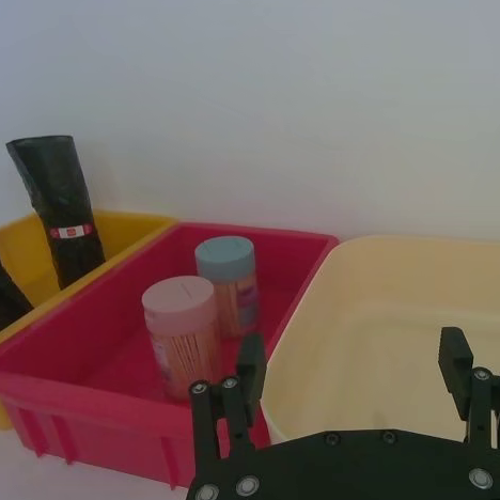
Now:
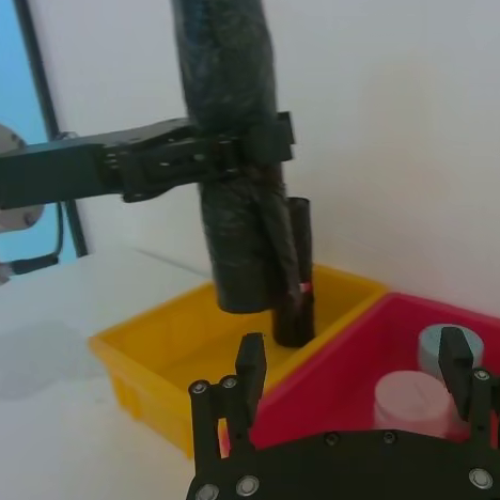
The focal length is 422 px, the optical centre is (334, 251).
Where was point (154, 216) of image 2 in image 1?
out of view
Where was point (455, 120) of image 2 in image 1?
[203, 43]
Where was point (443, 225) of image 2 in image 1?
[214, 150]
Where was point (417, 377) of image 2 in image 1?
[186, 279]
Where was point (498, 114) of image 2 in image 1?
[239, 36]
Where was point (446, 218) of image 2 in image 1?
[214, 143]
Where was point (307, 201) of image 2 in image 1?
[69, 137]
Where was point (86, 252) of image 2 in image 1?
out of view
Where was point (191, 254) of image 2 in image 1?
out of view
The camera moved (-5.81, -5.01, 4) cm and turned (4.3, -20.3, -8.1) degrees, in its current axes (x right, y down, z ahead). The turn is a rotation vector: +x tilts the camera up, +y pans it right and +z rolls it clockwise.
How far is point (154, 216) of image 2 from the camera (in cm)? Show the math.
In image 1: out of view, so can't triangulate
Estimated depth ~ 68.1 cm
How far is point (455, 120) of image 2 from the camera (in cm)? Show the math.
In image 1: (203, 43)
Lens distortion: small
Without the rotation = (203, 43) rotated by (-4.3, 20.3, 8.1) degrees = (384, 82)
Disparity in x = 384 - 455 = -71 px
Pixels from centre = 384 - 334 = 50 px
Depth = (focal length * move right - pixels from centre * move ahead) / disparity = (422 * (-5.81) - 50 * 4) / (-71) = (-2451.82 - 200) / (-71) = -2651.82 / (-71) = 37.3 cm
